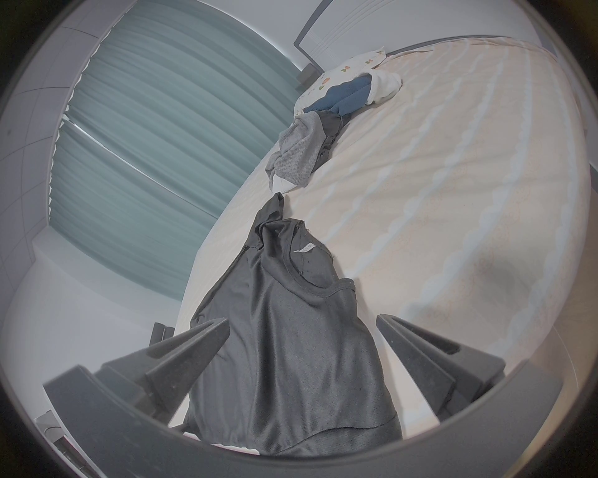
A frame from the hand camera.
### Distance, the spot at pixel <231, 120> to the spot at pixel <161, 290> in meters? Return JSON.
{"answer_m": 2.472}

### distance the spot at pixel <271, 229> and the spot at pixel <294, 172>
(in meters) Return JSON.
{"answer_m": 0.137}

### what depth is the spot at pixel <359, 323> at
(in meters) Return JSON.
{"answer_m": 0.136}

### For this image, is the camera closer to the spot at pixel <161, 290> or not, when compared with the spot at pixel <226, 289>? Return JSON.
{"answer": false}

### Range to the spot at pixel <231, 120> in meters? Return JSON.
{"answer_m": 1.191}

